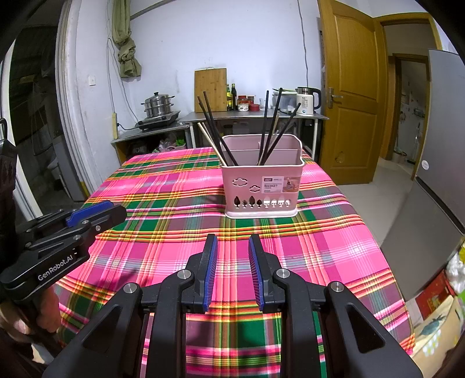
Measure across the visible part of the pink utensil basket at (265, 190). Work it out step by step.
Real size ~ 14.0 cm
Opposite edges: (222, 176), (301, 175)
Size in pixels = sqrt((301 - 222)**2 + (176 - 175)**2) = 79 px
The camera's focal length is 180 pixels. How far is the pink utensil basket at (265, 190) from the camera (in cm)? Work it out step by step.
Depth = focal length * real size / size in pixels = 180 * 14.0 / 79 = 31.9 cm
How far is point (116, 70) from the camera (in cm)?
113.1
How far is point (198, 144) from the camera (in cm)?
152.5
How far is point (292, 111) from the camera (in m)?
1.319
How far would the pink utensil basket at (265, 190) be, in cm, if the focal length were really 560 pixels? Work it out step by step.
Depth = focal length * real size / size in pixels = 560 * 14.0 / 79 = 99.2 cm
